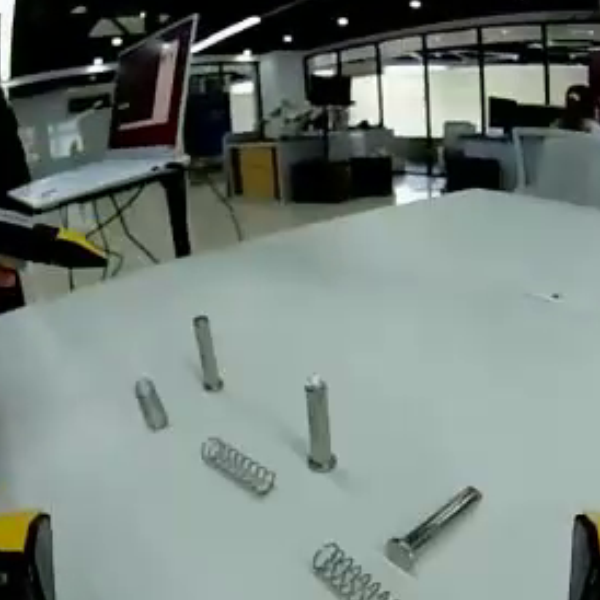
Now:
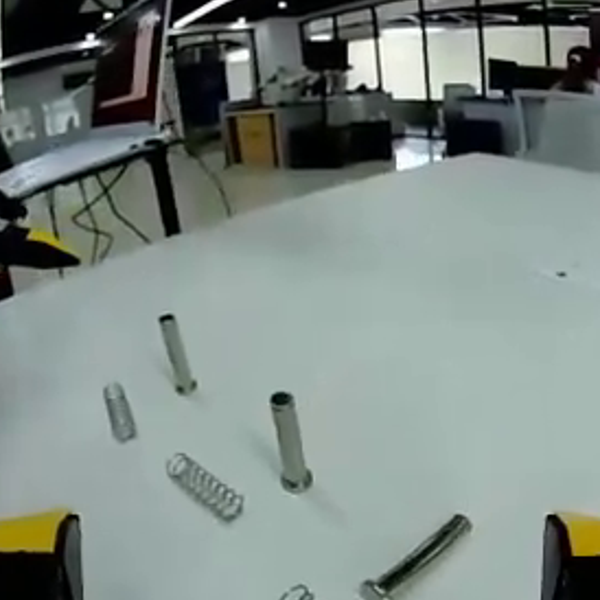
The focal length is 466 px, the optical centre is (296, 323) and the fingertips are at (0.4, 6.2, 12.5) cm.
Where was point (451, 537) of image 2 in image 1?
[465, 503]
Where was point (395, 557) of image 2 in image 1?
[417, 520]
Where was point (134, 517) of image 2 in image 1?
[168, 496]
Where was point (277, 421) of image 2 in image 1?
[309, 408]
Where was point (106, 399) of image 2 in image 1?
[137, 393]
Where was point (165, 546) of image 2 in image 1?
[200, 518]
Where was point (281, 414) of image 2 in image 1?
[313, 402]
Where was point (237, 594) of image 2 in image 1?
[271, 558]
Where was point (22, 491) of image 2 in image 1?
[54, 474]
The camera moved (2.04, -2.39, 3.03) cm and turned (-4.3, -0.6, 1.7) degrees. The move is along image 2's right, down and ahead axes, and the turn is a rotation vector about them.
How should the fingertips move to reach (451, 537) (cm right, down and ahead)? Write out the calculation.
In image 1: (465, 503)
Lens distortion: significant, but it mostly cancels in the depth
With the camera's turn undone = (465, 503) rotated by (4.3, 0.6, -1.7) degrees = (471, 459)
Shift in y = 459 − 537 = -78 px
Pixels from centre = 459 − 323 = 136 px
Depth = (focal length × move down − pixels from centre × move ahead) / shift = (466 × (-2.39) − 136 × 3.03) / (-78) = (-1113.74 − 412.08) / (-78) = -1525.82 / (-78) = 19.6 cm
Right of the camera ≈ 7.4 cm
Down from the camera ≈ 10.2 cm
Offset = (right, down, depth) − fingertips = (7.4, 10.2, 19.6) − (0.4, 6.2, 12.5) = (7.0, 4.0, 7.1) cm
If I closed now, would that point be between the fingertips? no
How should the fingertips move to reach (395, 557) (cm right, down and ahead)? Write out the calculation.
In image 1: (417, 520)
Lens distortion: too large to triangulate
Depth ≈ 19.1 cm
Right of the camera ≈ 4.5 cm
Down from the camera ≈ 10.7 cm
Offset = (right, down, depth) − fingertips = (4.5, 10.7, 19.1) − (0.4, 6.2, 12.5) = (4.1, 4.5, 6.6) cm
If I closed now, would that point be between the fingertips? no
